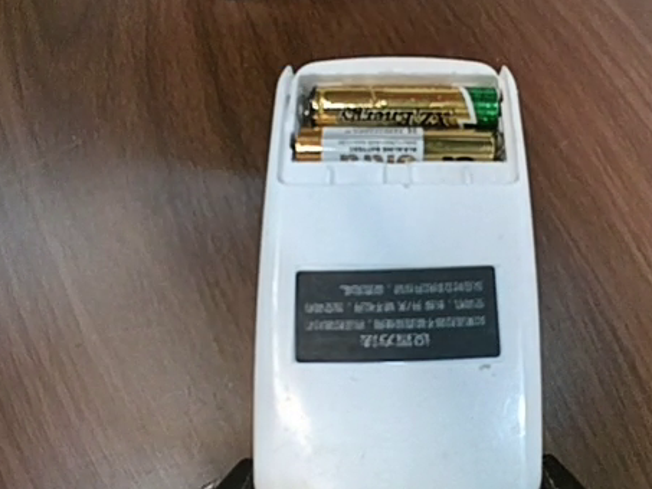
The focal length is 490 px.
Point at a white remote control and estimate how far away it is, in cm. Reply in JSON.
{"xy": [396, 429], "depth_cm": 8.0}
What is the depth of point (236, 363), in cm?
10.3
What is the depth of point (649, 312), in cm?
12.1
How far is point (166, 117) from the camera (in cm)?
11.7
